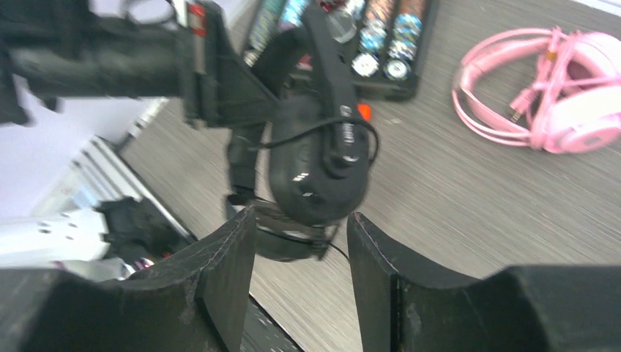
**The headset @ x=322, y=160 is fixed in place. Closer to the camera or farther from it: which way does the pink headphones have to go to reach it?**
closer

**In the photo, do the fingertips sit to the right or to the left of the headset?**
left

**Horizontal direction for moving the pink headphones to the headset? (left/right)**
left

